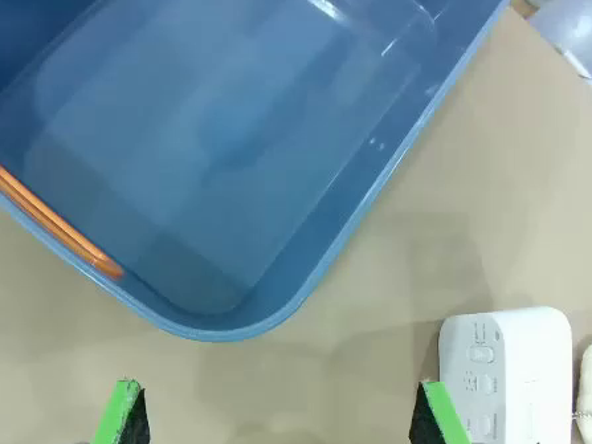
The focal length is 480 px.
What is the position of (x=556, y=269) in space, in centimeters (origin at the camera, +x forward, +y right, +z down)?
(29.9, 18.2, 3.0)

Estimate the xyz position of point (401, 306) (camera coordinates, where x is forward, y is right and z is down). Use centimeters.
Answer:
(26.6, 6.1, 4.8)

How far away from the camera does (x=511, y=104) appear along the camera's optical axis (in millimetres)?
318

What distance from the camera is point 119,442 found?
10.5 cm

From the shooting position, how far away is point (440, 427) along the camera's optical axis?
0.115m

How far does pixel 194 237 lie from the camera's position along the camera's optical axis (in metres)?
0.241

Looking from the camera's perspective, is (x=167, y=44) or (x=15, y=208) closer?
(x=15, y=208)

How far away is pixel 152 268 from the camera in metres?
0.234

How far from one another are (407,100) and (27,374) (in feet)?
0.834

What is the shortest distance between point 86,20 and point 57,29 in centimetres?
1.9

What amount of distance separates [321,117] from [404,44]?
8.5cm

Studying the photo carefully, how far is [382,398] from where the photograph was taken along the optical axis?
253 millimetres

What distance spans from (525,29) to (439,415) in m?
0.339

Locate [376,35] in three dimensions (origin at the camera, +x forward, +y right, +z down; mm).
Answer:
(293, 53, -121)

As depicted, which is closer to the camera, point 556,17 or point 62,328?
point 62,328

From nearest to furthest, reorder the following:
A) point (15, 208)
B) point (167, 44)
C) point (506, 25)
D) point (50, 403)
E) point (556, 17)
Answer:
1. point (15, 208)
2. point (50, 403)
3. point (167, 44)
4. point (506, 25)
5. point (556, 17)

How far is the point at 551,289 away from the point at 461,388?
11.1 cm

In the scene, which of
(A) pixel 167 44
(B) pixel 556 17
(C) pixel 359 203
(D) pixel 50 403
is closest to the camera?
(C) pixel 359 203

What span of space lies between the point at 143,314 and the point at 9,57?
176mm

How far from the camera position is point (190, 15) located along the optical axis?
0.876 ft

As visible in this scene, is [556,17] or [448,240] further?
[556,17]

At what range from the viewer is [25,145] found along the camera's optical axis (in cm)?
23.0

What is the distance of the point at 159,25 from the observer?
26.1 centimetres
